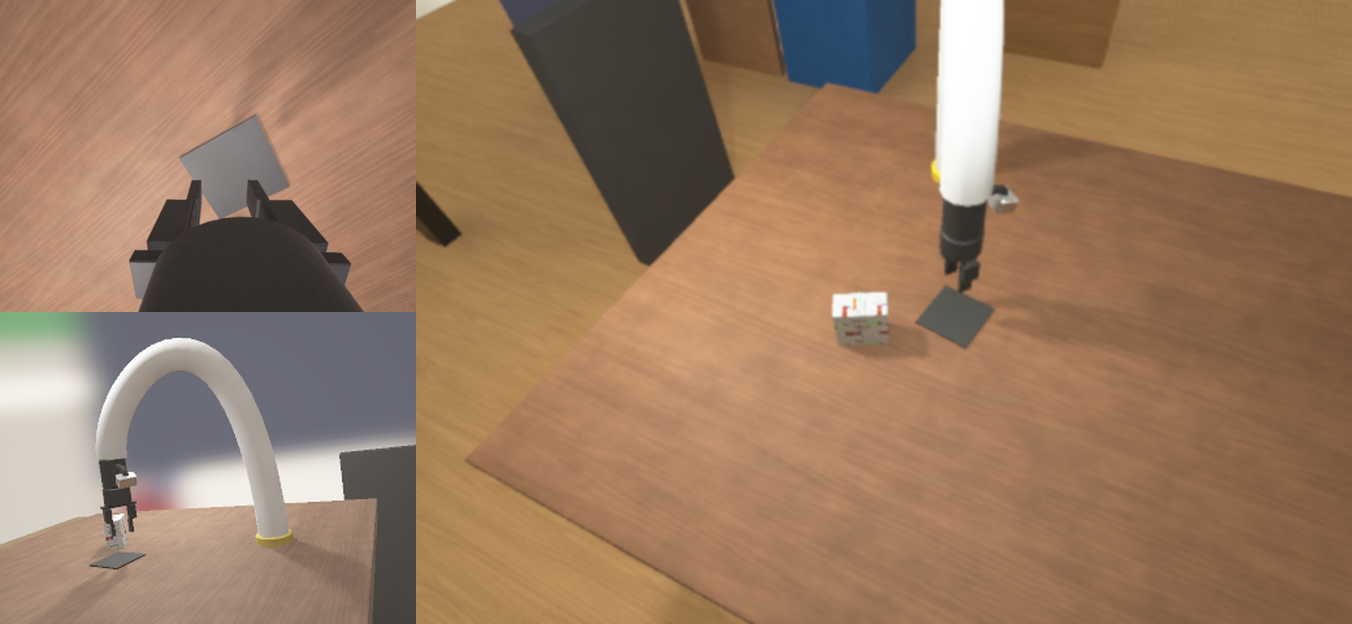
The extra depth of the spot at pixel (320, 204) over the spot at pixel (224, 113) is 3 centimetres.
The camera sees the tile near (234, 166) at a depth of 20 centimetres.
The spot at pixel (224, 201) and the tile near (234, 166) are 5 centimetres apart.
